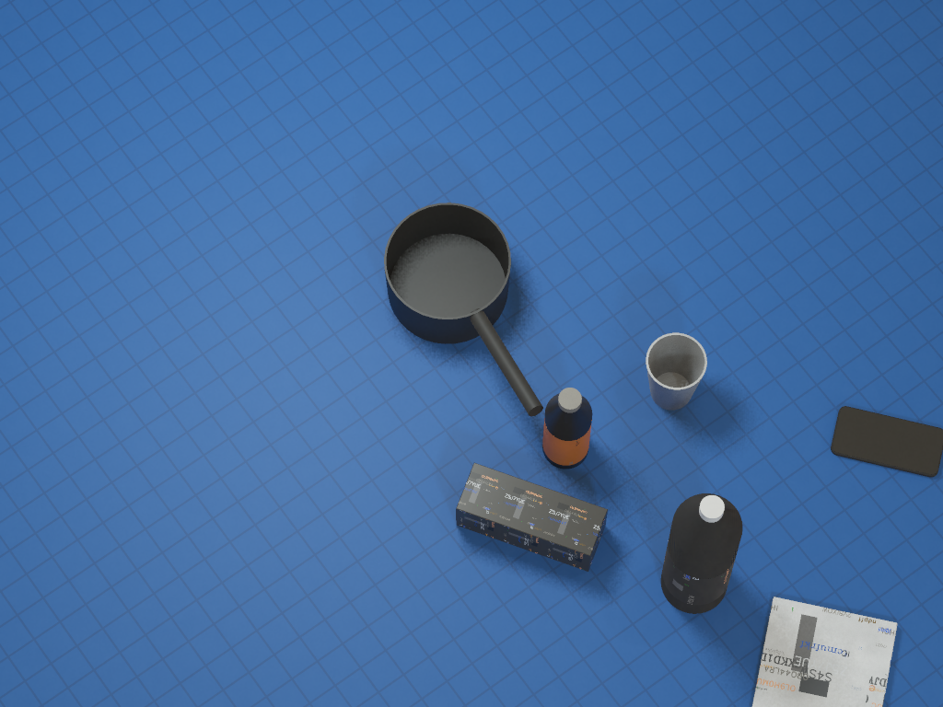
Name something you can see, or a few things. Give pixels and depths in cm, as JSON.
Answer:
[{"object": "pot", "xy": [454, 283], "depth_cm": 410.3}]

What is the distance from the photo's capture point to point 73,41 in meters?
4.24

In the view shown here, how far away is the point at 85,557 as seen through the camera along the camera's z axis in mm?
3964

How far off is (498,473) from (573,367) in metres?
0.21

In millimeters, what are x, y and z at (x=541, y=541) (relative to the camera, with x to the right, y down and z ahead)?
(90, 245, 3913)

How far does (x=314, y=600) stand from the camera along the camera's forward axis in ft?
12.94

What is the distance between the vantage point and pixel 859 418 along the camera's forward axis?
402.8cm

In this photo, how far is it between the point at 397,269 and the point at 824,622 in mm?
755

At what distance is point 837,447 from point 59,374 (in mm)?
1050

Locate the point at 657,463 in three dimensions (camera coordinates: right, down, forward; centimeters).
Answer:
(24.9, 14.7, 401.3)

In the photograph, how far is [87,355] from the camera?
160.16 inches

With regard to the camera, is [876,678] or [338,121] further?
[338,121]

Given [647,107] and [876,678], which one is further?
[647,107]

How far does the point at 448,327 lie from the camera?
401.4 centimetres

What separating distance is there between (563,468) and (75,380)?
667 millimetres

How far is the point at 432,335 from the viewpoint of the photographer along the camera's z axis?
13.292 ft

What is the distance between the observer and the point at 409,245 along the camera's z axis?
4117 millimetres
